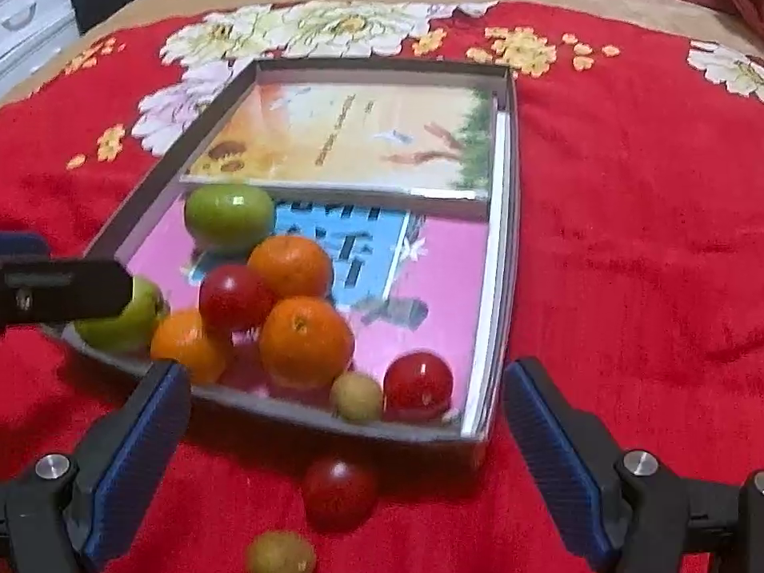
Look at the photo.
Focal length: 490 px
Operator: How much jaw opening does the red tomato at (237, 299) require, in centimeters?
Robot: I'd say 3.3 centimeters.
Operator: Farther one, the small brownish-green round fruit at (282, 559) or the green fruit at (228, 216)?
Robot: Farther: the green fruit
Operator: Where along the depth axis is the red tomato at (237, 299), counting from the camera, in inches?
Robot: 8.0 inches, roughly.
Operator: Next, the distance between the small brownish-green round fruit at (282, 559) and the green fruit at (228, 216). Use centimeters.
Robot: The distance is about 17.6 centimeters.
